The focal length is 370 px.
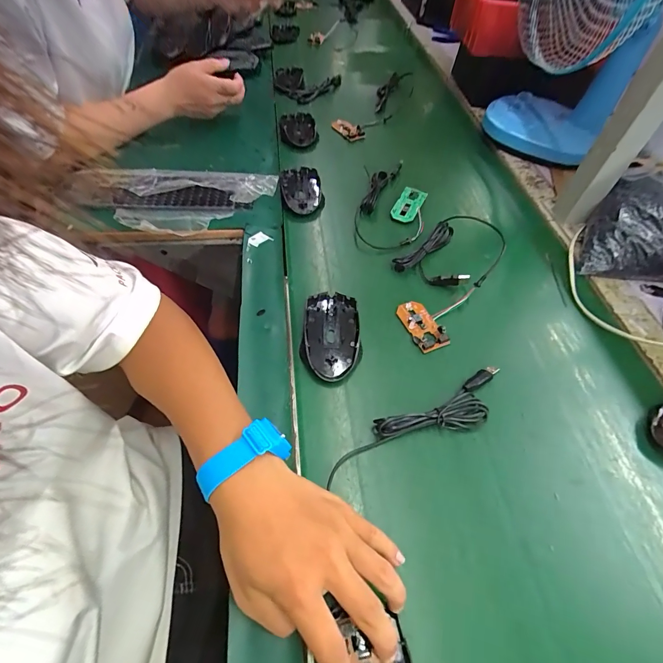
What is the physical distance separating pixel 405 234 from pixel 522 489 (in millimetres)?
344

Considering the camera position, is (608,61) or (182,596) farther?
(608,61)

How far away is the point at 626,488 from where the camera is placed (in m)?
0.338

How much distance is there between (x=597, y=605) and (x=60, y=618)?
16.73 inches

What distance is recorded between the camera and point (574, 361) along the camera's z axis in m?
0.417

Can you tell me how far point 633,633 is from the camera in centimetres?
27.6

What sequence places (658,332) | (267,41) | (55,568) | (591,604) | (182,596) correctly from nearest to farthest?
1. (591,604)
2. (55,568)
3. (182,596)
4. (658,332)
5. (267,41)

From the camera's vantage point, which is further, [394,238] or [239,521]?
[394,238]

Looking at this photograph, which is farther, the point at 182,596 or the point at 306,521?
the point at 182,596

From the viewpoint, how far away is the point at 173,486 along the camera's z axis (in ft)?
1.429

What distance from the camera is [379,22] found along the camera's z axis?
1.141 m

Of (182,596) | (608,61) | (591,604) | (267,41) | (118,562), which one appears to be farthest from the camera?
(267,41)

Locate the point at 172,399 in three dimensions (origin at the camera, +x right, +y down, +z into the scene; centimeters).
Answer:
(-13.5, 5.8, 31.2)

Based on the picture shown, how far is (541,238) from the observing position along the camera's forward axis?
0.554 meters

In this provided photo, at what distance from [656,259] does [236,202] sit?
0.569 metres

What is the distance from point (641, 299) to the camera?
0.482 m

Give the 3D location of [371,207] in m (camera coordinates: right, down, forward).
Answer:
(0.059, -0.184, 0.544)

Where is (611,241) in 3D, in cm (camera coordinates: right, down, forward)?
(36.8, -11.8, 48.4)

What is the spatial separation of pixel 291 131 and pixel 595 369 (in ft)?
2.051

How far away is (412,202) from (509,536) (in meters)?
0.447

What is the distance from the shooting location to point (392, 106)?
34.01 inches

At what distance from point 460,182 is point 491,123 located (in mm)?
164

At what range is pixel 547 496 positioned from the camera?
328 mm
